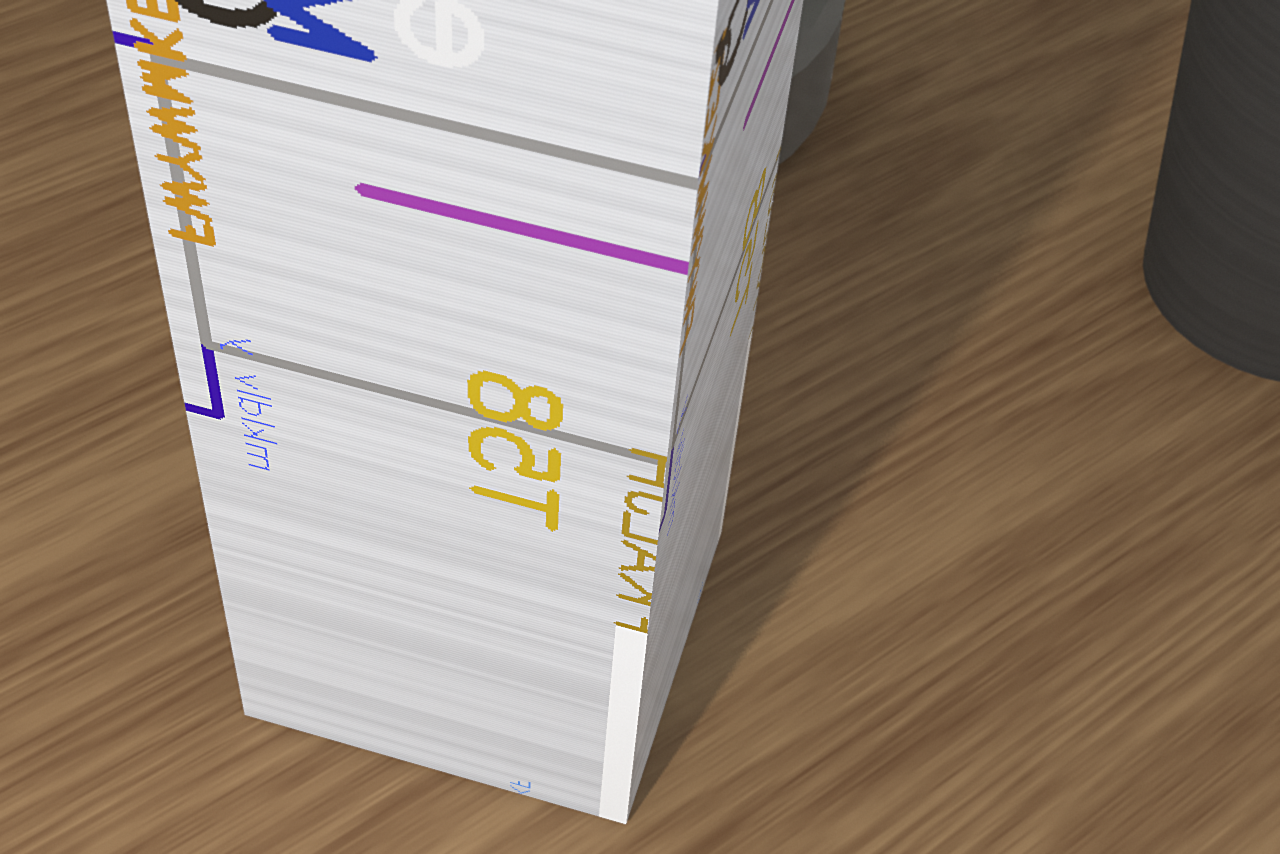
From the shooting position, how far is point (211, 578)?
0.359 metres

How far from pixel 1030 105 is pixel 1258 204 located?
10.7cm

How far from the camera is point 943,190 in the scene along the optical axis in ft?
1.475

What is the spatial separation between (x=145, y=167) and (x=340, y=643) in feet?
0.338

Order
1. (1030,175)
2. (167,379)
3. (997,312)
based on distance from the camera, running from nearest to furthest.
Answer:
(167,379)
(997,312)
(1030,175)

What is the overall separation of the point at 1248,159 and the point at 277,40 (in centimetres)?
23.1

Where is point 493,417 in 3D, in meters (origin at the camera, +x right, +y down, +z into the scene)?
(-0.021, -0.001, 0.255)

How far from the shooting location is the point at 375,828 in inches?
12.81

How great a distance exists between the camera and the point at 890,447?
393 millimetres

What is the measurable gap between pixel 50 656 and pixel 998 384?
210mm

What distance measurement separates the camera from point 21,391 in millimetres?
388

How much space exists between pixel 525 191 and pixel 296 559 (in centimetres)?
9.9

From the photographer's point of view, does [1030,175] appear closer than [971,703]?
No

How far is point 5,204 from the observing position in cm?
42.6

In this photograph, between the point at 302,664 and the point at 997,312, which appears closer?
the point at 302,664

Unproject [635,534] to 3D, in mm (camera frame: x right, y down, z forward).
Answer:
(-1, 16, 265)

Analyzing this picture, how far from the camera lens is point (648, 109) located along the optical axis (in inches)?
8.14

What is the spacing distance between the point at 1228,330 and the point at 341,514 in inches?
8.72

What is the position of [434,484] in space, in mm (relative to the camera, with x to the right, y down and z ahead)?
(-31, 9, 270)

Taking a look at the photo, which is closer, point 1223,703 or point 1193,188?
point 1223,703

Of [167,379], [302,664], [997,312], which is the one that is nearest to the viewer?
[302,664]

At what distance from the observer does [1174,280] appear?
1.359 ft

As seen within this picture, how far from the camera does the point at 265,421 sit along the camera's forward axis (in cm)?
27.0
